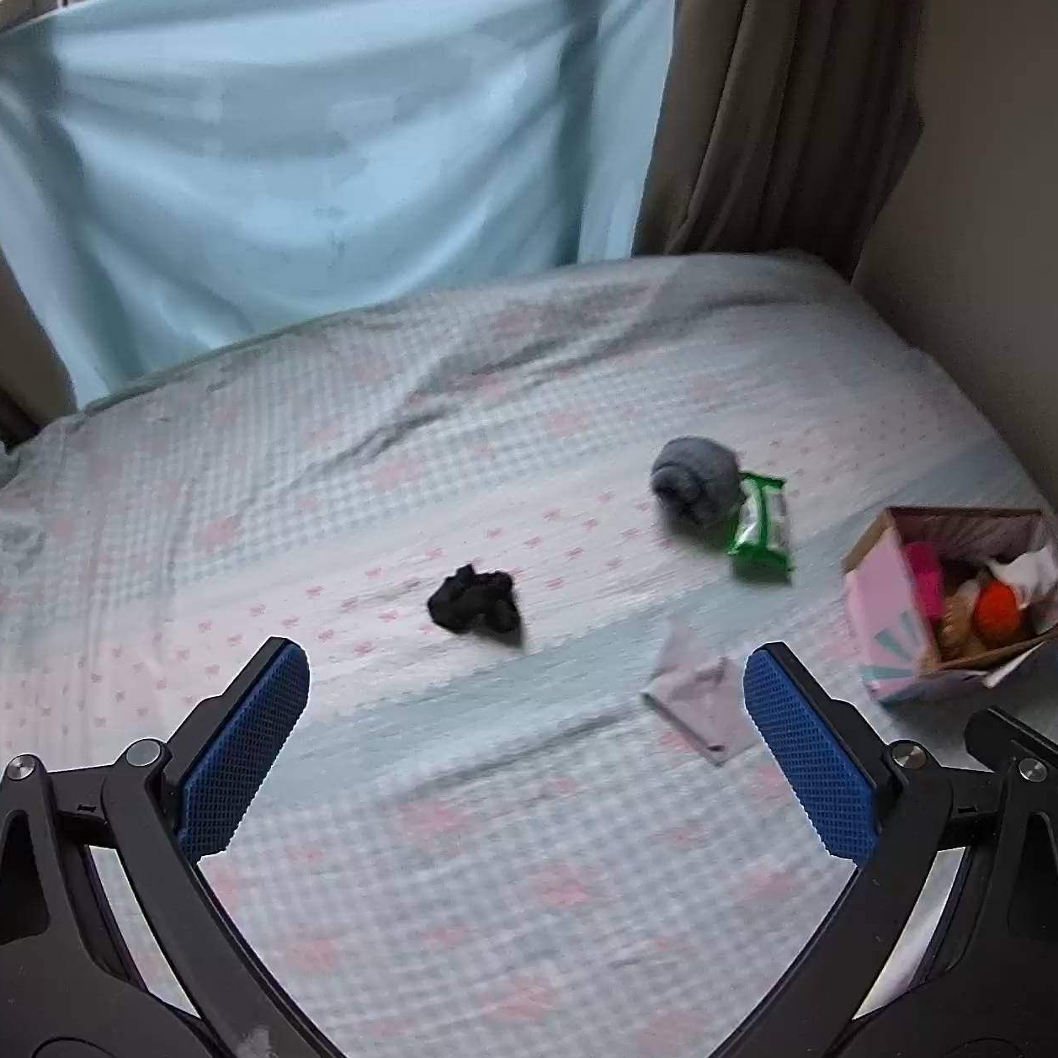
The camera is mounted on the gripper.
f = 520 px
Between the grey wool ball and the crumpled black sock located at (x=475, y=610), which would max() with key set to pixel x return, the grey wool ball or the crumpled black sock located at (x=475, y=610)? the grey wool ball
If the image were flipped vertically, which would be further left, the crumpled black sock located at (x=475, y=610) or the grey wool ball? the crumpled black sock
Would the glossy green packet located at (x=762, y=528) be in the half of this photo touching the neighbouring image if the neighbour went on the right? yes
